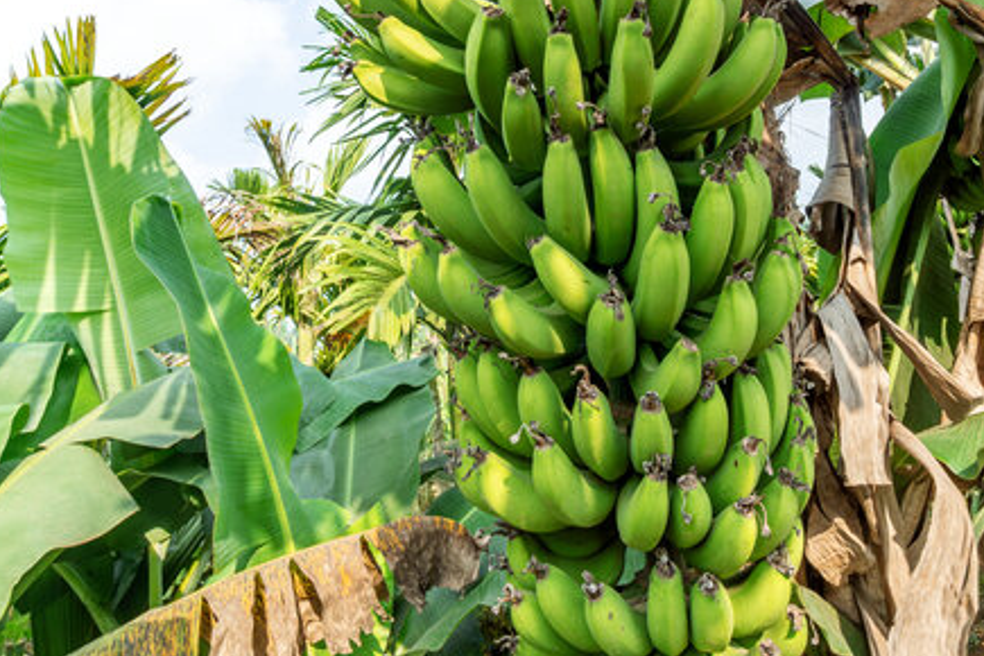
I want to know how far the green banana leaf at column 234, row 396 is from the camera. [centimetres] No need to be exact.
156 centimetres
